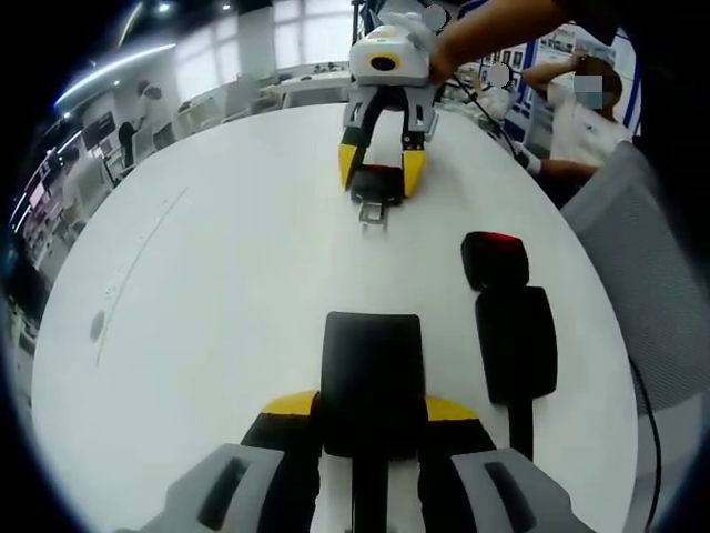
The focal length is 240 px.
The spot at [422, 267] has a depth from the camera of 18.3 centimetres.
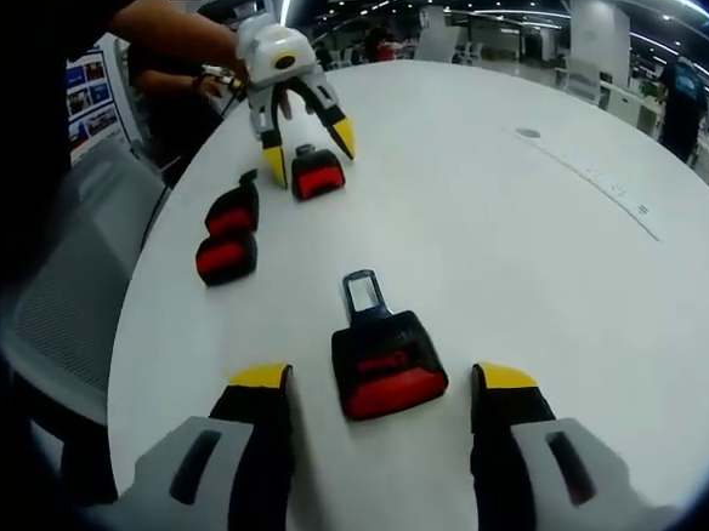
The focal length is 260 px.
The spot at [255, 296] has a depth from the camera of 19.0 centimetres.
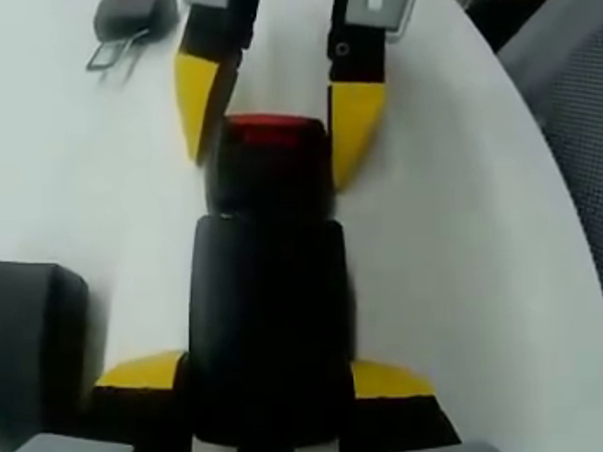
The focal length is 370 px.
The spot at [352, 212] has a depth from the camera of 16.4 centimetres.
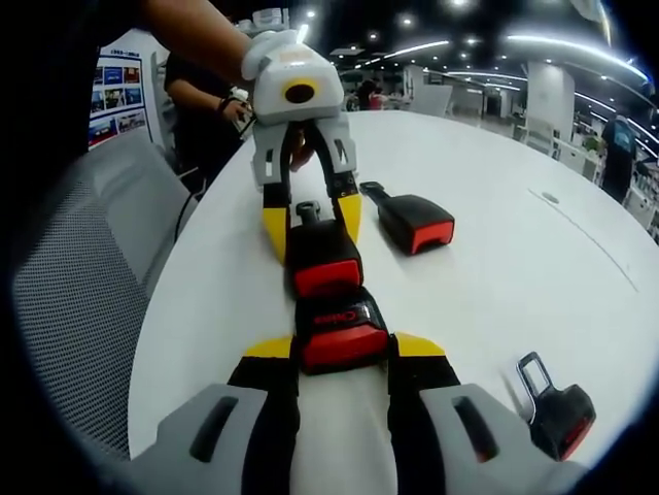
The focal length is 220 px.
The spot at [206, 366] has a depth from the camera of 12.1 centimetres.
